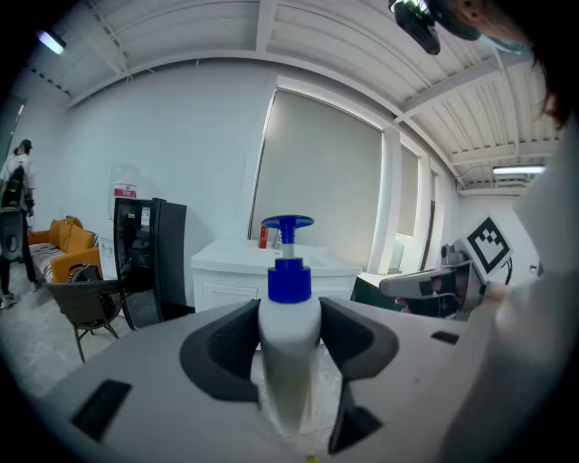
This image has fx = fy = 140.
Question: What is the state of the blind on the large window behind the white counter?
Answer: It is lowered.

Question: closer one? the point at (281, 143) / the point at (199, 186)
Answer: The point at (199, 186).

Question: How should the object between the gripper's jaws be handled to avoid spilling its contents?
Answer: It should be held gently around its body and kept upright, without pressing down on the pump.

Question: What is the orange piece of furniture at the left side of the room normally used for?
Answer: It is normally used for sitting and resting.

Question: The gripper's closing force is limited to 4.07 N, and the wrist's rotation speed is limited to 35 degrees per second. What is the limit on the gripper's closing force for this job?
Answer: 4.07 N

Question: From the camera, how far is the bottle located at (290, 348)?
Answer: 7.9 centimetres.

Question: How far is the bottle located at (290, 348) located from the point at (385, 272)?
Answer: 205.0 centimetres.

